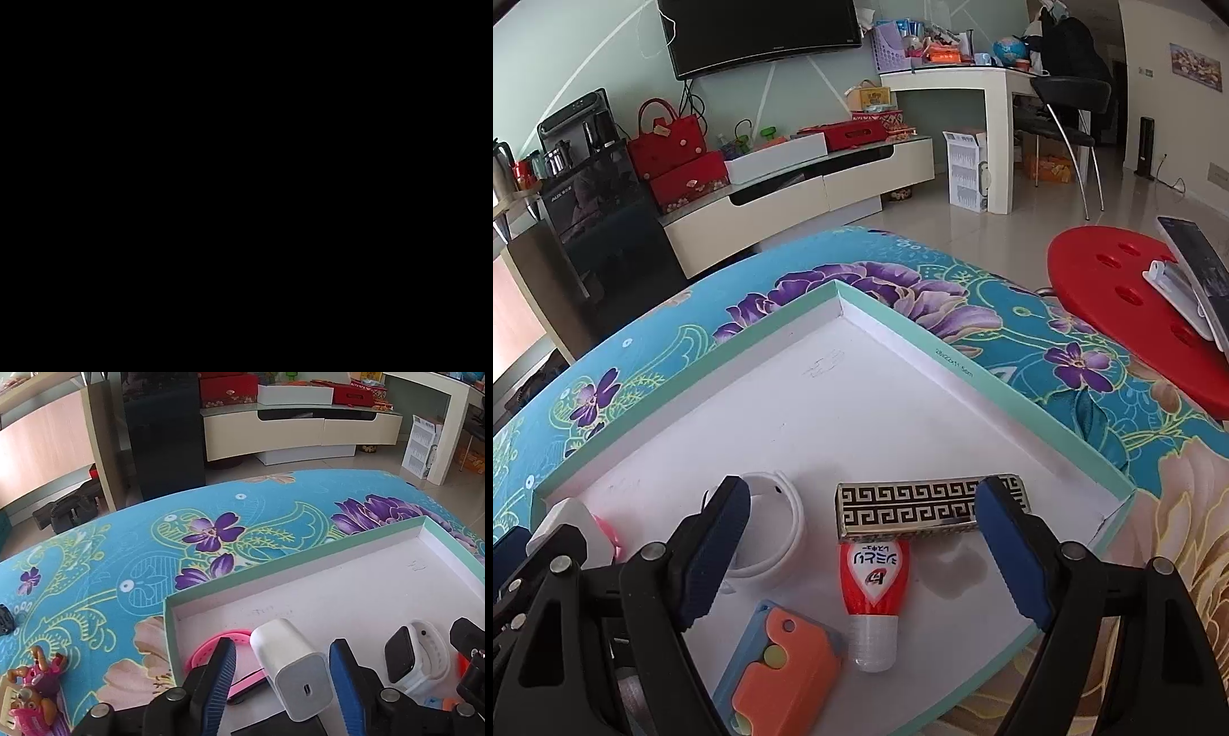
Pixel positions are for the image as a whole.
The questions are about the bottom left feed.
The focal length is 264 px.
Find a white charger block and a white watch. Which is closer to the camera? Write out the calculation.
White charger block: at (297, 674), depth ≈ 10.3 cm
White watch: at (413, 659), depth ≈ 15.0 cm
Comparison: 10.3 < 15.0
Closer to the camera: white charger block
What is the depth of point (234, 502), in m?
0.312
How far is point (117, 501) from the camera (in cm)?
85.4
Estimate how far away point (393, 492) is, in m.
0.367
